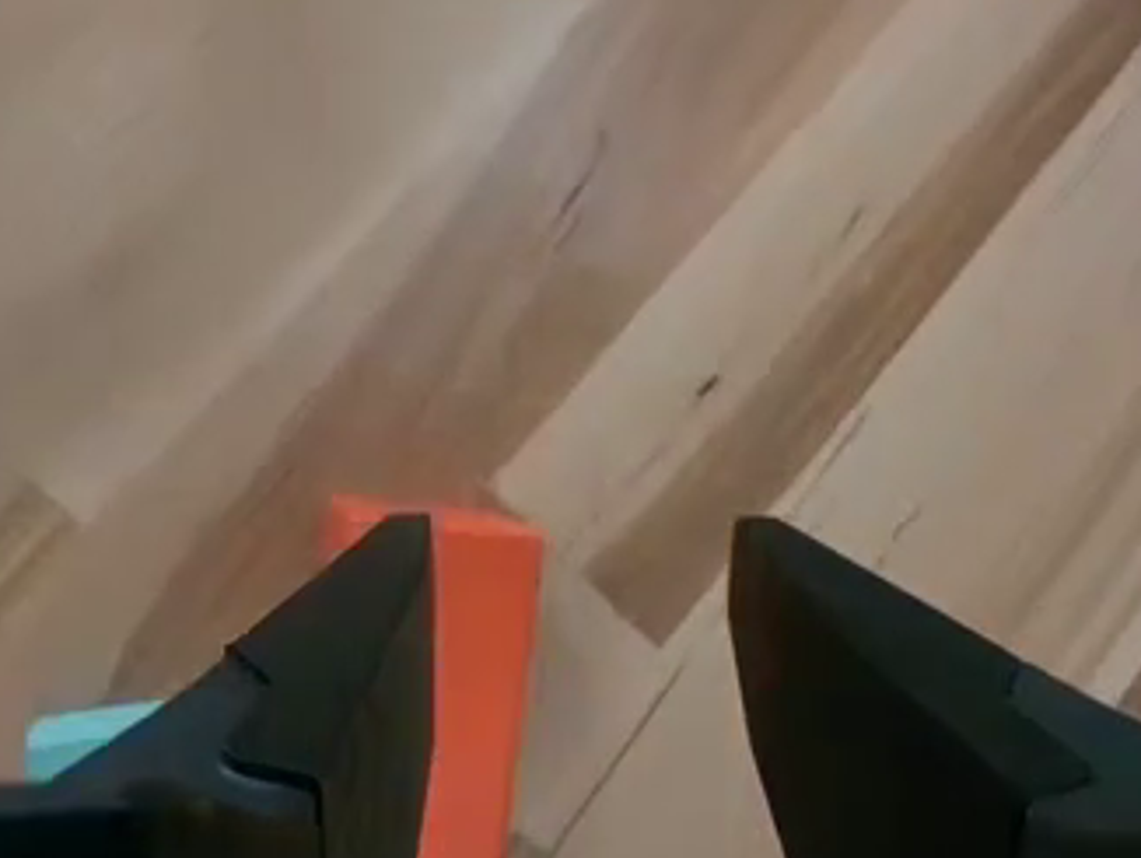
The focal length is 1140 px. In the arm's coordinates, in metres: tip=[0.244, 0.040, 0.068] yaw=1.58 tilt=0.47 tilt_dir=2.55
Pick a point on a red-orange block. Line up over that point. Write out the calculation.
Red-orange block: at (488, 548)
Where the gripper would land: (465, 520)
Gap right in the image ~ 0.003 m
Gap up in the image ~ -0.005 m
Image right, in the arm's axes = (cos(yaw), sin(yaw)) = (cos(1.58), sin(1.58)) = (-0.009, 1.000)
Image up, in the arm's axes = (-sin(yaw), cos(yaw)) = (-1.000, -0.009)
Move = gap right * image right + gap up * image up = 0.003 * (-0.009, 1.000) + (-0.005) * (-1.000, -0.009) = (0.005, 0.003) m
Target = tip + move = (0.244, 0.040) + (0.005, 0.003) = (0.249, 0.043) m
Distance to move = sqrt(0.005**2 + 0.003**2) = 0.006 m
Lined up before the move (within 0.02 m)? 0.006 < 0.02, so yes
